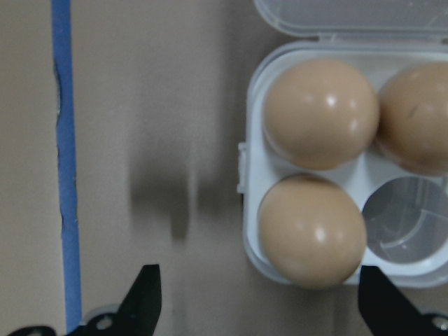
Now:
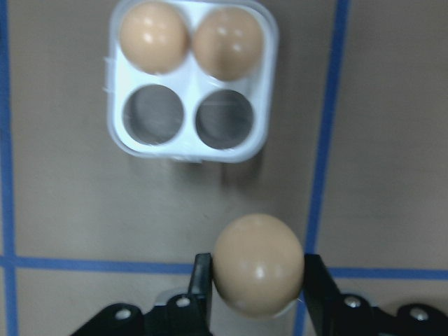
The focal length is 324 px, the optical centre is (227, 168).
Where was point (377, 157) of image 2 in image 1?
out of view
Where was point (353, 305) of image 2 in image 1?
on the gripper
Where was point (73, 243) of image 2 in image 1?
hidden
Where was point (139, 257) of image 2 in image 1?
out of view
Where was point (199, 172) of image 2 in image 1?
hidden
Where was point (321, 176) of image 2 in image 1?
out of view
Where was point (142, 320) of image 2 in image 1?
on the gripper
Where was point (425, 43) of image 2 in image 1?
out of view
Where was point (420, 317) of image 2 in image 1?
on the gripper
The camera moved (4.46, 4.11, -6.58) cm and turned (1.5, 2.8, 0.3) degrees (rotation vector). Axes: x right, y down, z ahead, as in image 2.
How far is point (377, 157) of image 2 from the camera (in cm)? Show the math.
Same point in image 1: out of view, so can't triangulate
Depth by eye ≈ 24.6 cm
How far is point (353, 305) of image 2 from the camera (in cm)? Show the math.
Same point in image 1: it moves with the camera, so can't triangulate
Depth by eye ≈ 10.5 cm
